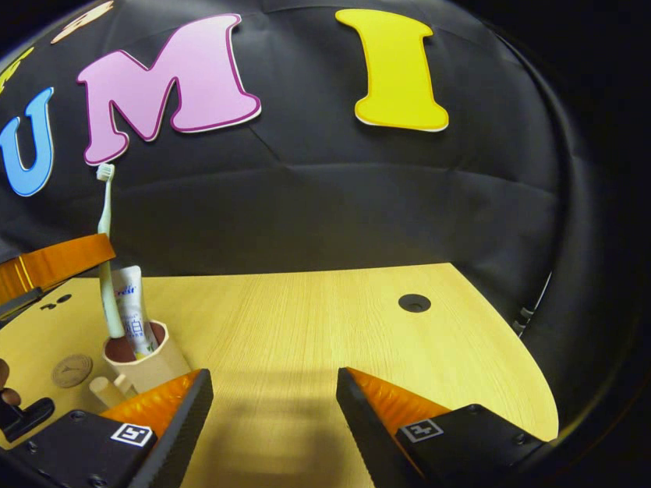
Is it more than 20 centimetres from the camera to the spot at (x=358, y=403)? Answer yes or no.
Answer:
No
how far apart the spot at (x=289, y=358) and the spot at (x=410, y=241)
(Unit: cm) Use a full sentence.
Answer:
From the spot at (x=289, y=358) to the spot at (x=410, y=241) it is 33.7 centimetres.
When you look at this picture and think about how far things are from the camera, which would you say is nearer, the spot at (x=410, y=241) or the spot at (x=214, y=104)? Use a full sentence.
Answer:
Of the spot at (x=214, y=104) and the spot at (x=410, y=241), the one nearer the lens is the spot at (x=214, y=104).
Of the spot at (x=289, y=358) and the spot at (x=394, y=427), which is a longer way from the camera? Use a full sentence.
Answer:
From the camera's viewpoint, the farther of the spot at (x=289, y=358) and the spot at (x=394, y=427) is the spot at (x=289, y=358).
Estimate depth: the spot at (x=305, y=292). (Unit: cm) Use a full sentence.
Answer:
As far as I can tell, the spot at (x=305, y=292) is 41.4 centimetres from the camera.
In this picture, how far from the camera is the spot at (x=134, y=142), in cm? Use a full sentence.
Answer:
The distance from the camera to the spot at (x=134, y=142) comes out to 31.5 centimetres.
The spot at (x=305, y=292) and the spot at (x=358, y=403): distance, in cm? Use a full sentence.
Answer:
A straight line from the spot at (x=305, y=292) to the spot at (x=358, y=403) would be 32.1 centimetres long.
